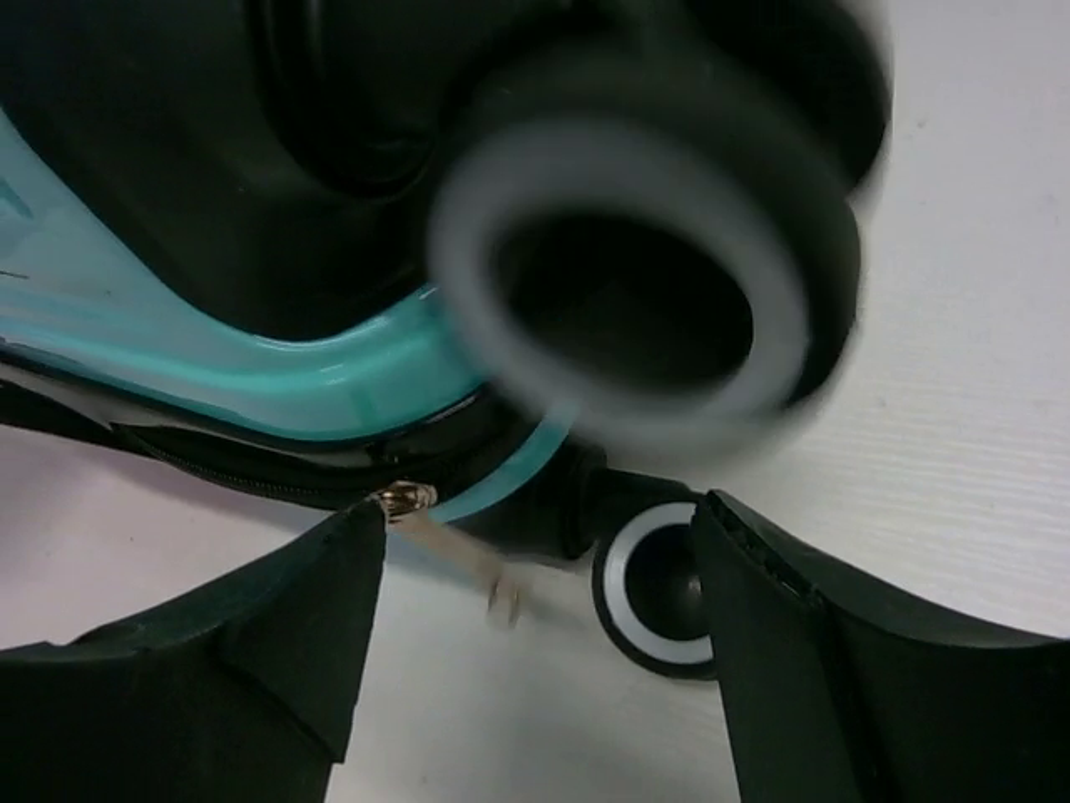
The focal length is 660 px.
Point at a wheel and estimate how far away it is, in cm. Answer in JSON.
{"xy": [644, 577], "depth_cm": 20.2}
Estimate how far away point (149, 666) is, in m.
0.060
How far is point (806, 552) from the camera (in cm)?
10.5
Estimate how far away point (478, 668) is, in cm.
24.6
